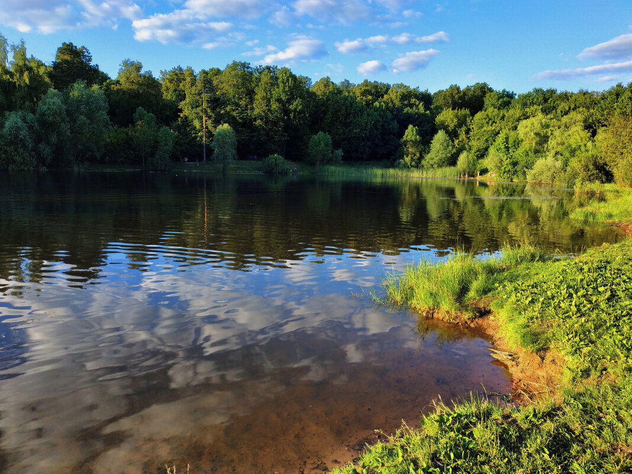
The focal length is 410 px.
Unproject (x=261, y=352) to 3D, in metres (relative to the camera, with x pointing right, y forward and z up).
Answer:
(-1.07, 7.97, -2.26)

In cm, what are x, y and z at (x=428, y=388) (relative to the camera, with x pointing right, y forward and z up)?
(191, 693, -258)

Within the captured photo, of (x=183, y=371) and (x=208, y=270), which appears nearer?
(x=183, y=371)

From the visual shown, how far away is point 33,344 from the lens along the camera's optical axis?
7.86 metres

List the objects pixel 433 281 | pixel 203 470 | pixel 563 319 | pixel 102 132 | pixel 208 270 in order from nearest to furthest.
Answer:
1. pixel 203 470
2. pixel 563 319
3. pixel 433 281
4. pixel 208 270
5. pixel 102 132

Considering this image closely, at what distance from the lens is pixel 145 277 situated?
493 inches

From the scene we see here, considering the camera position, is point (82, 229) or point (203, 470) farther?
point (82, 229)

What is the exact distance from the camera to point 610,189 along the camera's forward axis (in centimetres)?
4200

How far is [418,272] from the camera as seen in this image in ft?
38.4

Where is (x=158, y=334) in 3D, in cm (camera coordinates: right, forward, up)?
(-329, 853, -205)

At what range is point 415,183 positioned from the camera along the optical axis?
6894cm

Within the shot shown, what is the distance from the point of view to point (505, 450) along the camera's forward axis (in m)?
4.41

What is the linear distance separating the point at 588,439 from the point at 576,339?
308cm

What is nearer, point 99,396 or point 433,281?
point 99,396

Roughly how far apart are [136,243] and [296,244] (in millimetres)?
6939

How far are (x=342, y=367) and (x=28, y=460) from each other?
4783mm

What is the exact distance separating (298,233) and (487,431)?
54.8ft

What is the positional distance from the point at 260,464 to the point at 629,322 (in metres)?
6.42

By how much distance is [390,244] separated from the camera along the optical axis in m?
19.1

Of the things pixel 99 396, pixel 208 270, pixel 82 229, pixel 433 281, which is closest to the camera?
pixel 99 396

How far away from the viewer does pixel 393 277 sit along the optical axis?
41.0 ft

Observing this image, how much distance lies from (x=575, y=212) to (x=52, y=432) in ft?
112

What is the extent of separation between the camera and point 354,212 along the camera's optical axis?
2972 centimetres
